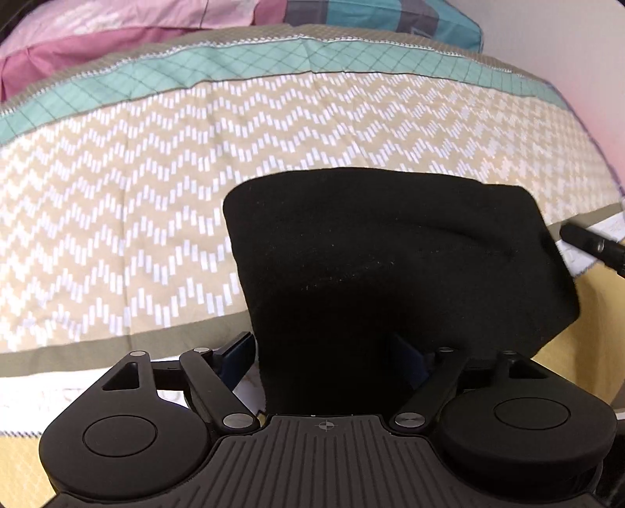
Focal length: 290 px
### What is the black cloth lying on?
a patterned bedspread

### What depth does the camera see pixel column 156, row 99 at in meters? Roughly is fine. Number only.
0.24

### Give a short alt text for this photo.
A robot gripper is poised near a black piece of fabric lying on a patterned bedspread.

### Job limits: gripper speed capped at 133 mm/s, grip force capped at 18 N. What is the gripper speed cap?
The gripper speed is capped at 133 mm/s.

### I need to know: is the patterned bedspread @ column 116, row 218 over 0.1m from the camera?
Yes

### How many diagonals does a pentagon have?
A pentagon has five diagonals.

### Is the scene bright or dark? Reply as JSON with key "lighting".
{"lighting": "bright"}

